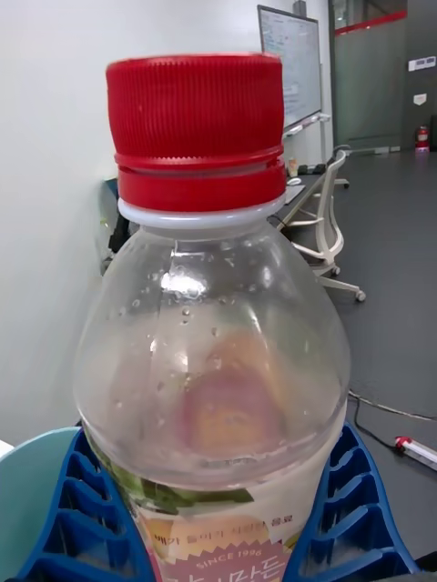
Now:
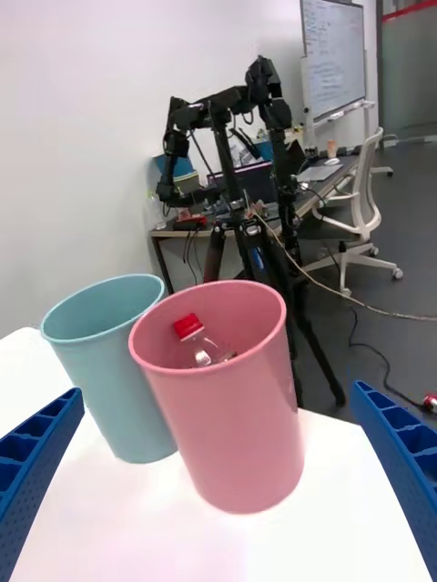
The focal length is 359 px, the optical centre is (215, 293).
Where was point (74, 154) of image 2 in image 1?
[12, 180]
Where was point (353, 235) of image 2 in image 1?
[318, 261]
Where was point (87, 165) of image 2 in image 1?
[29, 192]
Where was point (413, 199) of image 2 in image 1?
[370, 214]
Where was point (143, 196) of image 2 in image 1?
[95, 223]
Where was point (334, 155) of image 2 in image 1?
[295, 174]
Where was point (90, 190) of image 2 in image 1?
[33, 220]
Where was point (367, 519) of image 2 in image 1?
out of view
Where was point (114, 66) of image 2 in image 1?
[58, 80]
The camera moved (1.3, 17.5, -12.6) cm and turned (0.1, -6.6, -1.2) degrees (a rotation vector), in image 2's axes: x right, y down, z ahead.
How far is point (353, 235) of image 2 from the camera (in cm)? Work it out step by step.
Match in image 1: (318, 261)
Lens distortion: small
Corrected for the turn = (318, 261) rotated by (-0.1, 6.6, 1.2) degrees = (365, 263)
Disparity in y = 263 - 235 = 28 px
Pixels from centre = 263 - 293 = -30 px
Depth = (focal length * move down - pixels from centre * move ahead) / disparity = (359 * 17.5 - (-30) * (-12.6)) / 28 = (6282.5 - 378) / 28 = 5904.5 / 28 = 210.9 cm
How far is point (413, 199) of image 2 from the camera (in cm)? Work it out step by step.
Match in image 1: (370, 214)
Lens distortion: small
Corrected for the turn = (370, 214) rotated by (-0.1, 6.6, 1.2) degrees = (424, 214)
Disparity in y = 214 - 199 = 15 px
Pixels from centre = 214 - 293 = -79 px
Depth = (focal length * move down - pixels from centre * move ahead) / disparity = (359 * 17.5 - (-79) * (-12.6)) / 15 = (6282.5 - 995.4) / 15 = 5287.1 / 15 = 352.5 cm
